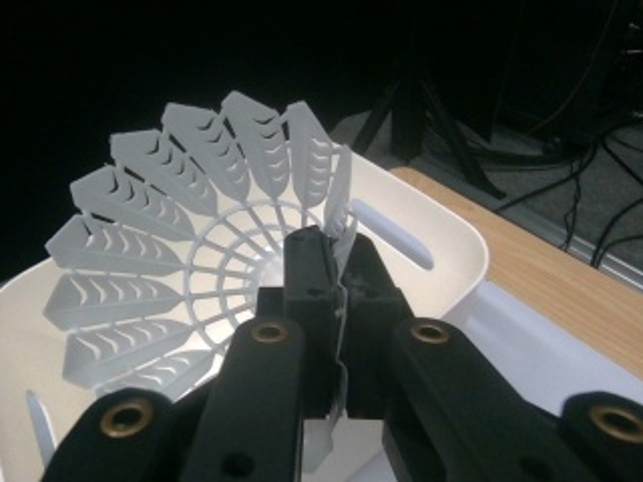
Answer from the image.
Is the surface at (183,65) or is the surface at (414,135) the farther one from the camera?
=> the surface at (414,135)
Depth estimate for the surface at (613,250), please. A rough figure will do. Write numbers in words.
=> one hundred twenty-six centimetres
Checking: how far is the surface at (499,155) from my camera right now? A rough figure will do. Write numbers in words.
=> one hundred fifty-two centimetres
